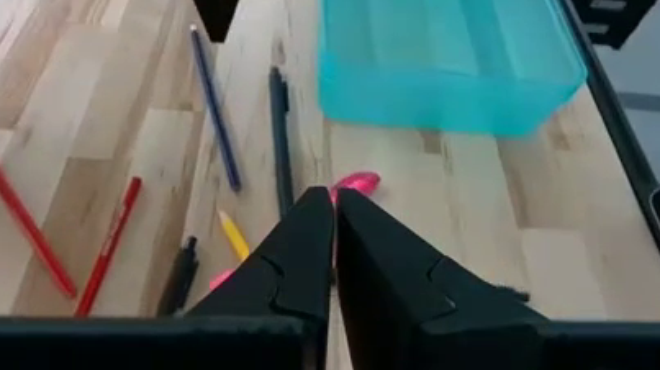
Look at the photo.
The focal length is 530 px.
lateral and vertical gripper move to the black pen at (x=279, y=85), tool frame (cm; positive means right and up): [-2.1, -6.0]
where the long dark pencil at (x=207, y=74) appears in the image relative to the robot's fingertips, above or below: above
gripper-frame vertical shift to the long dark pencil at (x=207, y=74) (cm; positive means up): -5.3
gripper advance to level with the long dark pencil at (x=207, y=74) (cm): 31.4
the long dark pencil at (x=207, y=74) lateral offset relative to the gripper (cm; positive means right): -7.9
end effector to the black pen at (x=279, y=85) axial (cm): 30.4
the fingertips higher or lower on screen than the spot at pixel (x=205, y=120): lower
